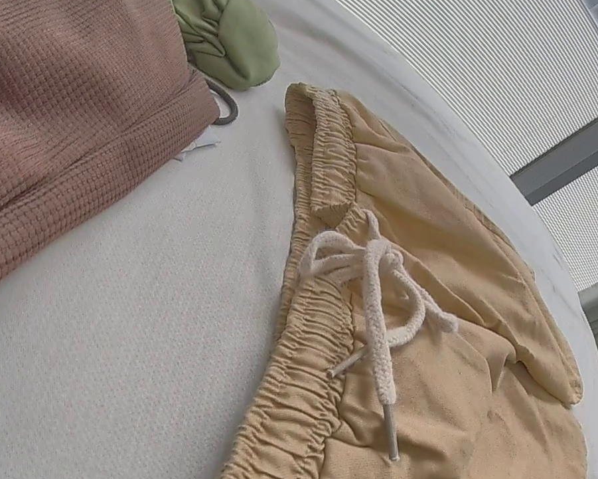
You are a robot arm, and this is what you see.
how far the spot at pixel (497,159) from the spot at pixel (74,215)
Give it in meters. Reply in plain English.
Straight-line distance, the spot at pixel (497,159) to the spot at pixel (74,215): 1.582 meters.
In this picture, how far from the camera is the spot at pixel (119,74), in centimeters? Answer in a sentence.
The distance from the camera to the spot at pixel (119,74) is 12.9 centimeters.
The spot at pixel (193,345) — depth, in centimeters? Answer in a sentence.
In this image, the depth of the spot at pixel (193,345) is roughly 11.7 centimeters.
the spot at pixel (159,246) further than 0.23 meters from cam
nope
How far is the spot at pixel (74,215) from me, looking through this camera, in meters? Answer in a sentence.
In camera coordinates, the spot at pixel (74,215) has a depth of 0.100 meters.
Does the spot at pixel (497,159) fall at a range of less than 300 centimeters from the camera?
yep
